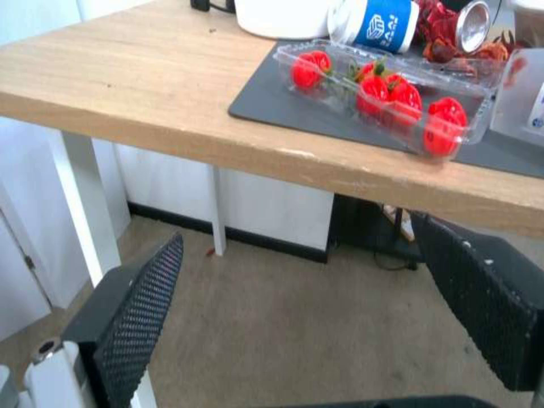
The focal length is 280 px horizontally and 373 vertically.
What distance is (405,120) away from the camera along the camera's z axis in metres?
0.21

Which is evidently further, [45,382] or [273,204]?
[273,204]

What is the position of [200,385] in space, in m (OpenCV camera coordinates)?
(-0.208, 0.379, 0.791)

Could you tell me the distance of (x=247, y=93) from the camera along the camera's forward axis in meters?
0.28

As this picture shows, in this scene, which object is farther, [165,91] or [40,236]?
[40,236]

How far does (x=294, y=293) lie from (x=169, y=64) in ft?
2.62

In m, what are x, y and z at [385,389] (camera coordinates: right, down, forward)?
(0.334, 0.400, 0.818)

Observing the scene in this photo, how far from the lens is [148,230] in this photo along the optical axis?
1.18 m

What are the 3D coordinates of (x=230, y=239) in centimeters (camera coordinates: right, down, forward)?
(-17.6, 9.5, 116.2)

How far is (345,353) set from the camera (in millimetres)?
880

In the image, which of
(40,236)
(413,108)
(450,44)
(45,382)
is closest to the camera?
(45,382)

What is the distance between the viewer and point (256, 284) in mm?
1027

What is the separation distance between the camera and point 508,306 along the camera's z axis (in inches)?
2.71

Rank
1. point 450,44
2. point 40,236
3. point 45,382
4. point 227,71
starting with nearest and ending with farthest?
1. point 45,382
2. point 227,71
3. point 450,44
4. point 40,236

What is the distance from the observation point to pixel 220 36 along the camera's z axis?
43.9 cm

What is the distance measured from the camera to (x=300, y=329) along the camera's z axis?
36.33 inches

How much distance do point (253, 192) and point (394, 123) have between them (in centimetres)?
83.5

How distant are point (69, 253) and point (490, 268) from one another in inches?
44.09

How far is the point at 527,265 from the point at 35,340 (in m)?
1.17

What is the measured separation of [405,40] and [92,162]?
0.50 meters

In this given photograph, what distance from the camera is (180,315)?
0.93 meters

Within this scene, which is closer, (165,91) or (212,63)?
(165,91)
